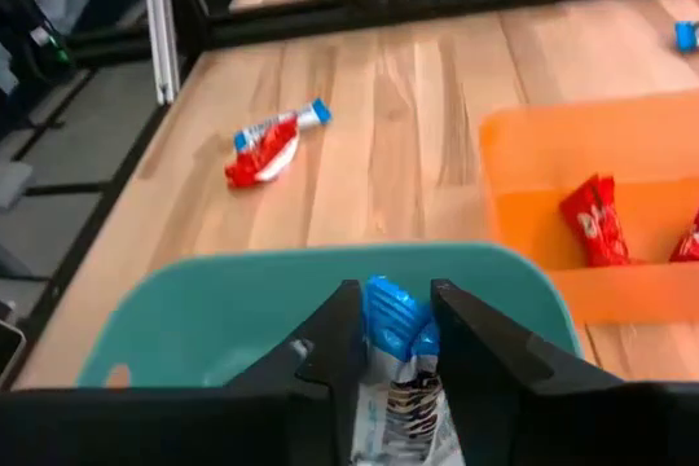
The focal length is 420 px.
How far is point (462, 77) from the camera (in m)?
0.42
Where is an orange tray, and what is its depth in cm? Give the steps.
Position in the image: (680, 143)
Endpoints: (630, 100), (641, 321)
Span in the image = sqrt((641 - 630)**2 + (321 - 100)**2) = 221 px
True span ~ 13.5 cm
Distance from the camera = focal length * true span / span in the image = 420 * 13.5 / 221 = 25.7 cm
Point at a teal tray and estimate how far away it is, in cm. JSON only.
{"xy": [216, 306], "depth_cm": 22.9}
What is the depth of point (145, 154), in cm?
41.8
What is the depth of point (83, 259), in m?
0.34
